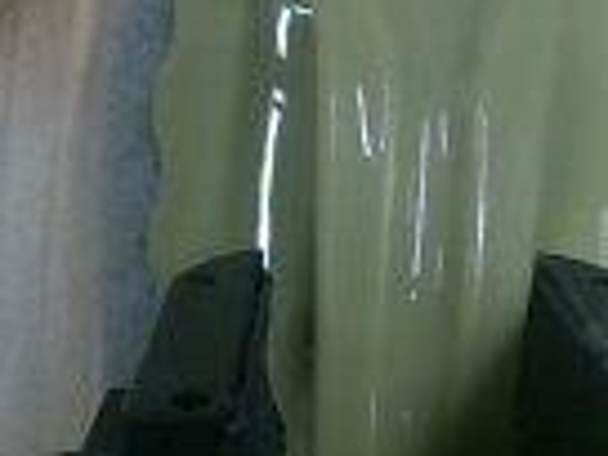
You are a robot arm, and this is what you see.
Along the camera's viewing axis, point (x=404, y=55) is 9.1 centimeters out.
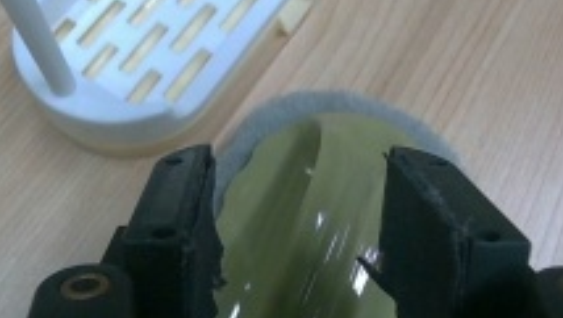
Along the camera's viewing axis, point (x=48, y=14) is 18.6 centimeters out.
